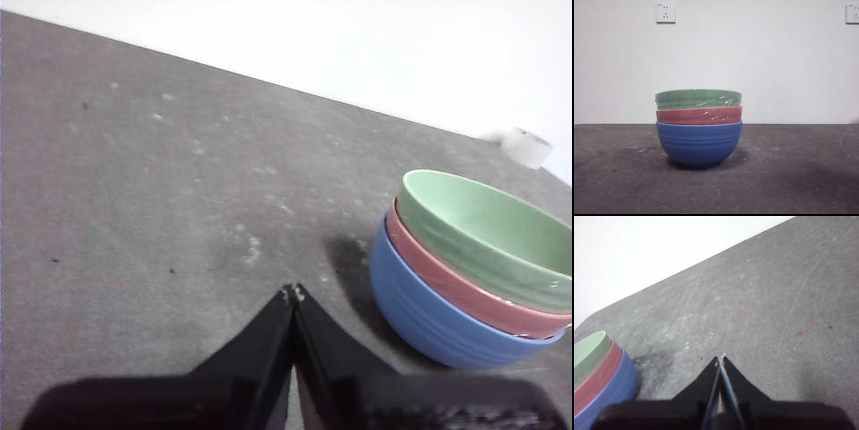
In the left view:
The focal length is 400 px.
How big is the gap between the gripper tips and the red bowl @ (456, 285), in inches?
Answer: approx. 6.1 inches
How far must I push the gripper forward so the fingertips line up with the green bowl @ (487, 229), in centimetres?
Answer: approx. 21.8 centimetres
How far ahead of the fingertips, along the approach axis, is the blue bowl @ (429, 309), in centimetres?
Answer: approx. 11.1 centimetres
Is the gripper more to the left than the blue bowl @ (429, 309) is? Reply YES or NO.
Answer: YES
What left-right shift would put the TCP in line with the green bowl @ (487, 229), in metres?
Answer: 0.172 metres to the right
